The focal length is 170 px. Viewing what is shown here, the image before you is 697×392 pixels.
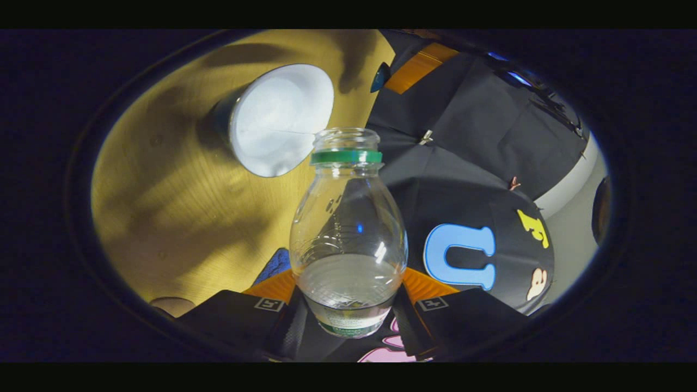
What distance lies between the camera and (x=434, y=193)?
20.68 inches

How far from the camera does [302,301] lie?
3.49 inches

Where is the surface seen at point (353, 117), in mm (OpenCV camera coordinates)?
(10, -247, 335)

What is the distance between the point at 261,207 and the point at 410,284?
17.8 cm

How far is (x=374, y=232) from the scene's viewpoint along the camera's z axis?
3.14 inches

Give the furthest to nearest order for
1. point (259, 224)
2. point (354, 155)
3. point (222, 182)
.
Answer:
1. point (259, 224)
2. point (222, 182)
3. point (354, 155)

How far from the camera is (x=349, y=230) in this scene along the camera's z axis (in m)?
0.08

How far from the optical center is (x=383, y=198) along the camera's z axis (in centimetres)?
8.4

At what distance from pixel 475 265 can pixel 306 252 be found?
0.63 metres

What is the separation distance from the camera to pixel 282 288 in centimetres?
9.2

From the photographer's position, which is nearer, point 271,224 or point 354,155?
point 354,155

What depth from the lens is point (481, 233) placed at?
43.3 centimetres

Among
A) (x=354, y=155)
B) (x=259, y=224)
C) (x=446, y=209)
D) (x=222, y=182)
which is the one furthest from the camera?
(x=446, y=209)

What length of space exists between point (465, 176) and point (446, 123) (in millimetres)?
308

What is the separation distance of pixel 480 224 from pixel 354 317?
59.4 cm

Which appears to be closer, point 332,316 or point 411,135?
point 332,316

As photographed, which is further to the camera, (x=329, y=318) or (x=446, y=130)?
(x=446, y=130)

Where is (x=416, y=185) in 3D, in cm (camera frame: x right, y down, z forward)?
(24.4, -9.4, 55.2)

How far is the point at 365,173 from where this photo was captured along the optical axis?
0.08 metres

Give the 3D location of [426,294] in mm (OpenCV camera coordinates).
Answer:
(49, 61, 81)

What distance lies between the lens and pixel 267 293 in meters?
0.08
